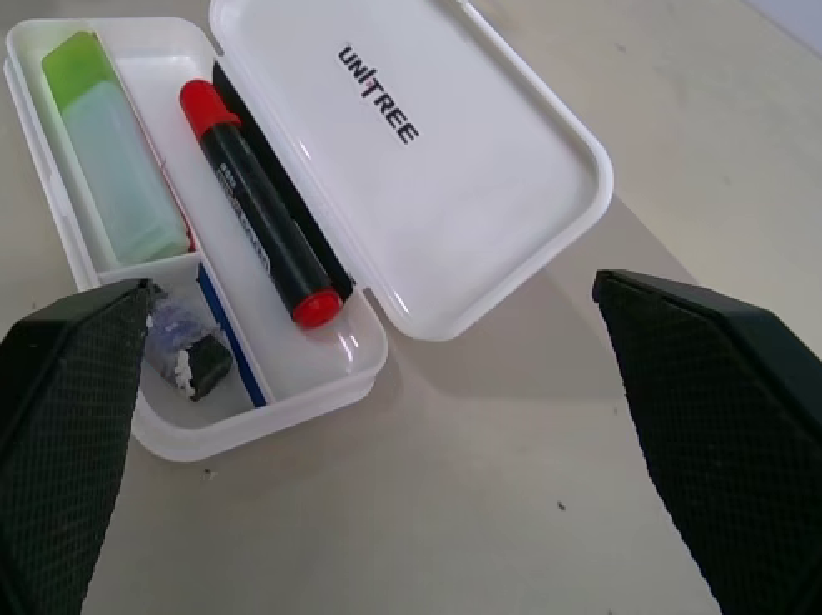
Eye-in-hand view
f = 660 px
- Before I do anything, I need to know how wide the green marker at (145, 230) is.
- 0.025 m
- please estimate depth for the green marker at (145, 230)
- 0.216 m
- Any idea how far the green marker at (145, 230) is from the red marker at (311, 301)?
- 0.060 m
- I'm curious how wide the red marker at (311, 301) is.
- 0.016 m
